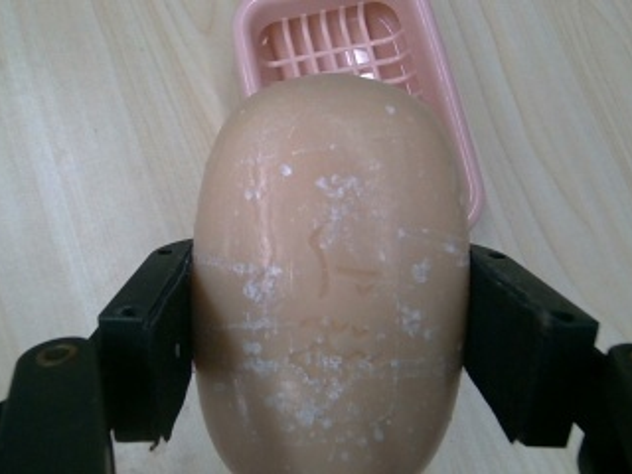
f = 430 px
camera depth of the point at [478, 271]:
3.3 in
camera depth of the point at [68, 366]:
2.3 in
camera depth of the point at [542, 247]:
8.5 in
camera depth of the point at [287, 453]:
2.8 in
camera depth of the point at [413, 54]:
7.4 in
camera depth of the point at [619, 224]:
8.7 in
